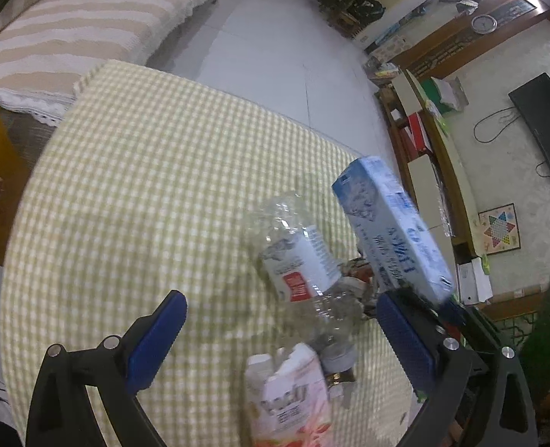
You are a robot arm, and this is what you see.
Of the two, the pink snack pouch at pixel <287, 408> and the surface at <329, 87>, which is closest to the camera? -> The closer one is the pink snack pouch at pixel <287, 408>.
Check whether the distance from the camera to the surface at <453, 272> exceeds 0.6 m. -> yes
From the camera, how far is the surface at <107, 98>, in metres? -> 0.181 m from the camera.
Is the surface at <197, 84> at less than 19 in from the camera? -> yes
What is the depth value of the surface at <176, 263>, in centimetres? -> Somewhere near 17.9 cm.
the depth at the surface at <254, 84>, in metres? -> About 0.964 m from the camera.
